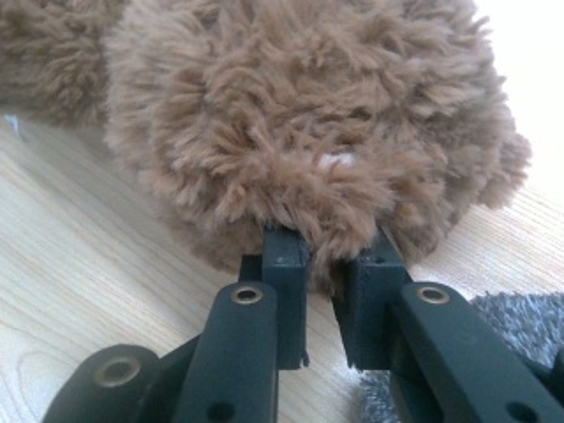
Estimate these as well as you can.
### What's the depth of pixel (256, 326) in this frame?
0.063 meters

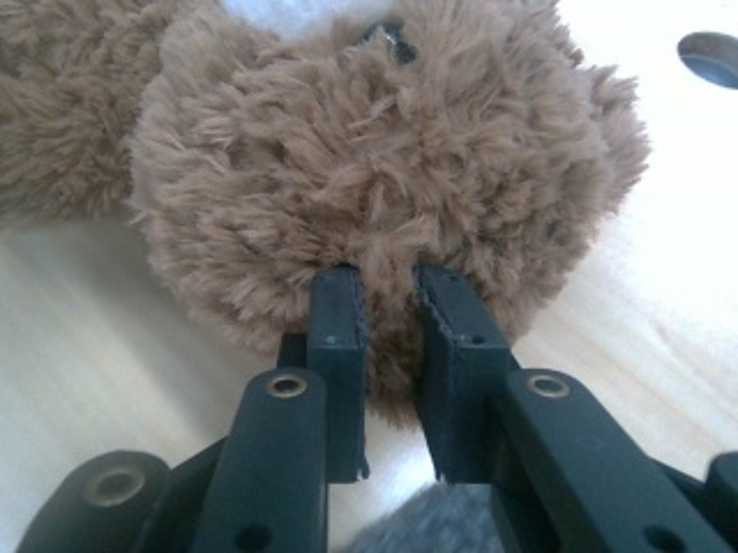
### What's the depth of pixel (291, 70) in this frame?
0.102 meters

